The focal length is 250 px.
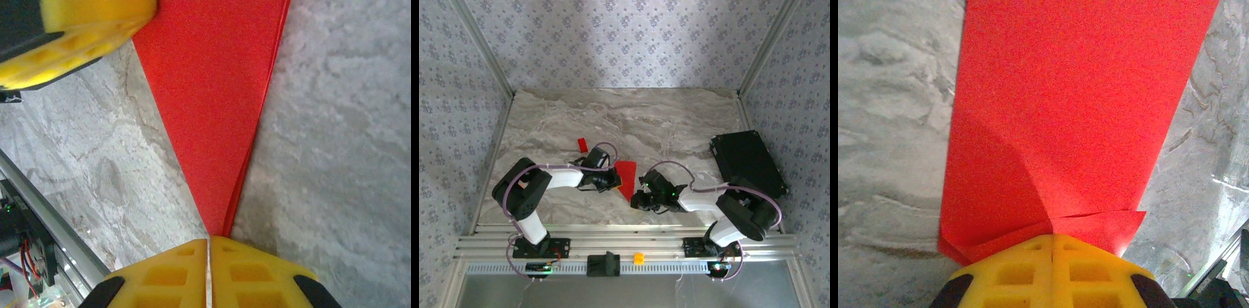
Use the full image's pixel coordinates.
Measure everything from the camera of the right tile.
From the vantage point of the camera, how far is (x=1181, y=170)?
0.516 ft

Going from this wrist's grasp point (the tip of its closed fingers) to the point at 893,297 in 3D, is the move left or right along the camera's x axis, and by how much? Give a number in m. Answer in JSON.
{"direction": "left", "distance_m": 0.038}

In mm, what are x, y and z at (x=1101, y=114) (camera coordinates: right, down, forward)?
(19, -14, 85)

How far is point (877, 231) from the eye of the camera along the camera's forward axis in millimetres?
53

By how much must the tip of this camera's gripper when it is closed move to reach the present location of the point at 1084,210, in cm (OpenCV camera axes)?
(1.3, -1.3, 0.6)

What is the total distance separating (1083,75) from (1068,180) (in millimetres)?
34

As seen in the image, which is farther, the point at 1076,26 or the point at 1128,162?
the point at 1128,162

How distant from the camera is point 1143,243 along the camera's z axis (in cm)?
15.9

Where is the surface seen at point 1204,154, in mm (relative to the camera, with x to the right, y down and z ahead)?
(112, 0, 177)

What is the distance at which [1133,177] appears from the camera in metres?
0.115

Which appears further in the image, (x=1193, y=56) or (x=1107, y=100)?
(x=1193, y=56)

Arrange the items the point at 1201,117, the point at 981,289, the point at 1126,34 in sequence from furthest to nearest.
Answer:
the point at 1201,117
the point at 1126,34
the point at 981,289

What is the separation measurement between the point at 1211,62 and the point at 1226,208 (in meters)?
0.245

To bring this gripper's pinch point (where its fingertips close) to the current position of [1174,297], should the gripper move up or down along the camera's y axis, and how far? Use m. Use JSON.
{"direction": "down", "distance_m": 0.124}

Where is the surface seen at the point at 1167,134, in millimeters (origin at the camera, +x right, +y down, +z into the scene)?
(61, -10, 127)

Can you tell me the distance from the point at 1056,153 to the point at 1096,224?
1.83 inches

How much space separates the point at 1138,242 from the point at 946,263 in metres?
0.122

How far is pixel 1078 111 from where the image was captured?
0.078m

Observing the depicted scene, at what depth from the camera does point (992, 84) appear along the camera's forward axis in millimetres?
57

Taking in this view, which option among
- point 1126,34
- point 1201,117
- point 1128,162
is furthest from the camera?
point 1201,117

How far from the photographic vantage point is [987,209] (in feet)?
0.226

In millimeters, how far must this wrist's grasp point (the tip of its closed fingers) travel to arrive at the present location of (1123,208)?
45

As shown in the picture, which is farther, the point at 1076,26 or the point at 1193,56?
the point at 1193,56

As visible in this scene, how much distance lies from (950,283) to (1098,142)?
0.062 metres

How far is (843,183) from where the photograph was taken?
0.151ft

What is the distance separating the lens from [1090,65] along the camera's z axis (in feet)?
0.244

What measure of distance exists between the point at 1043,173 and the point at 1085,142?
1.9cm
